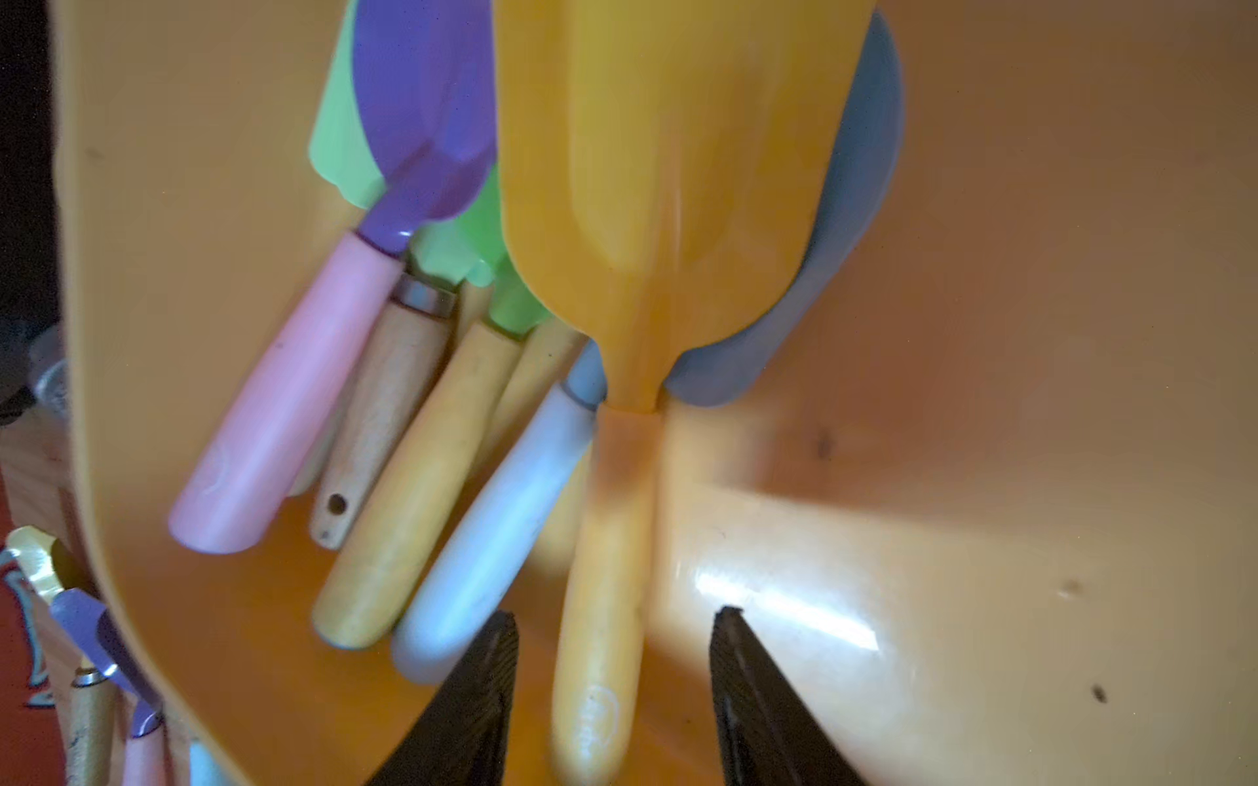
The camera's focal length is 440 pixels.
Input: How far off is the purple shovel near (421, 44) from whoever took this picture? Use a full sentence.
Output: The purple shovel near (421, 44) appears at a camera distance of 0.12 m.
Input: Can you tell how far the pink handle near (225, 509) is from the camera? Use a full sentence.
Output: The camera depth at the pink handle near (225, 509) is 0.13 m.
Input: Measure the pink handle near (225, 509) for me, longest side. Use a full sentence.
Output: The actual length of the pink handle near (225, 509) is close to 0.10 m.
